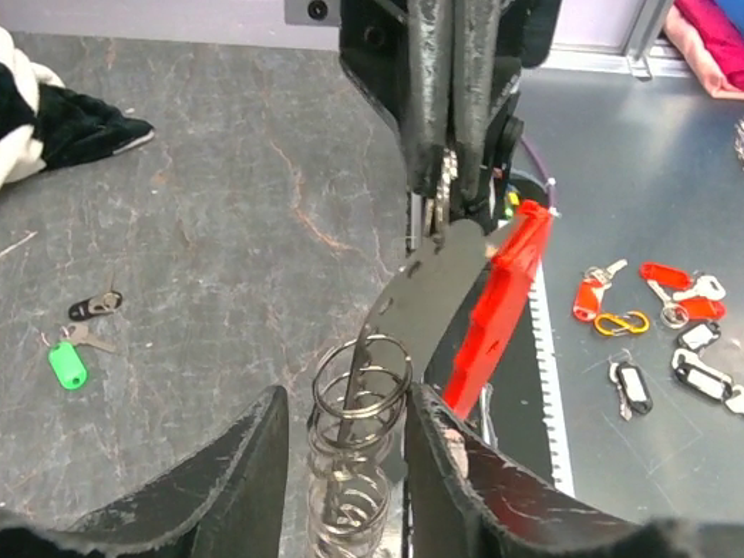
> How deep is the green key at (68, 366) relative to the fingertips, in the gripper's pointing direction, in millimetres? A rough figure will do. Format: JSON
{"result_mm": 218}
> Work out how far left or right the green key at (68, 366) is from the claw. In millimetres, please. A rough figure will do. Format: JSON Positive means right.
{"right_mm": -236}
